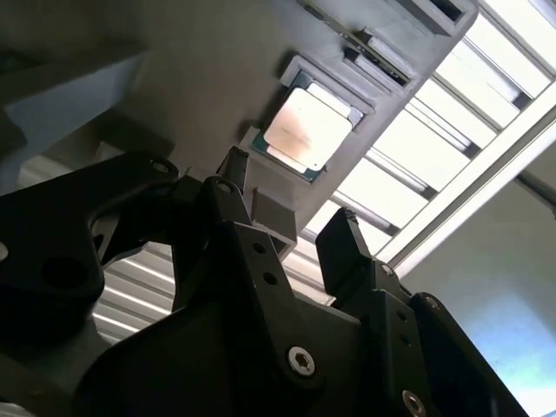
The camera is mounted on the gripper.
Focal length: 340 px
Input: Give me the range from the camera to the point at (201, 94). (Unit: cm) No need to be exact.
Output: About 20 centimetres
Input: Is it more than 60 centimetres from the camera to the point at (154, 277)?
Output: No
Input: Which is the far one, the point at (547, 139) or the point at (468, 234)?
Output: The point at (468, 234)
Input: How far is the point at (154, 277) away from the point at (407, 261)? (Unit: cm) No need to be exact.
Output: About 21 centimetres
Input: Say how much deeper the point at (385, 117) sits than the point at (201, 373). (Unit: cm) No need to be exact.
Output: About 15 centimetres
Input: What is the depth value of the point at (407, 261)? (Unit: cm) No need to be exact.
Output: About 28 centimetres
